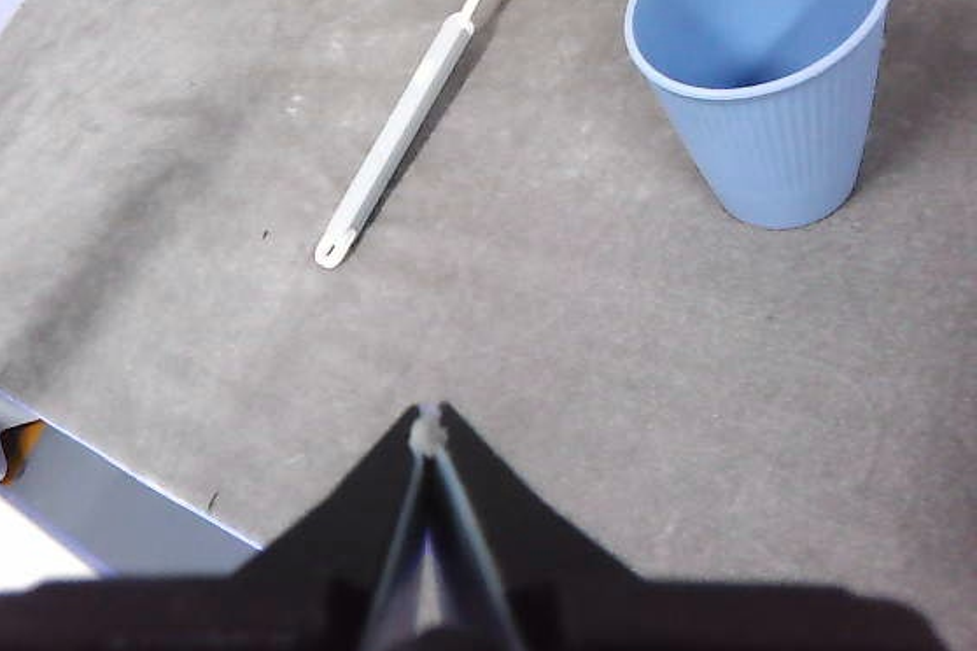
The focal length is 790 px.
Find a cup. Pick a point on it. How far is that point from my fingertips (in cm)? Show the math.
Where the fingertips would meet: at (430, 424), depth ~ 13.4 cm
Cup: at (753, 28), depth ~ 31.3 cm
Ahead = object depth - fingertip depth = 31.3 - 13.4 = 17.9 cm
Right of the fingertips ~ 12.8 cm
Down from the fingertips ~ -12.2 cm
Total distance = sqrt(ahead**2 + right**2 + down**2) = sqrt(17.9**2 + 12.8**2 + (-12.2)**2) = 25.2 cm
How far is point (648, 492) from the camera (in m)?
0.305
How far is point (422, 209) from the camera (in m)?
0.424
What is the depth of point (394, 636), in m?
0.092
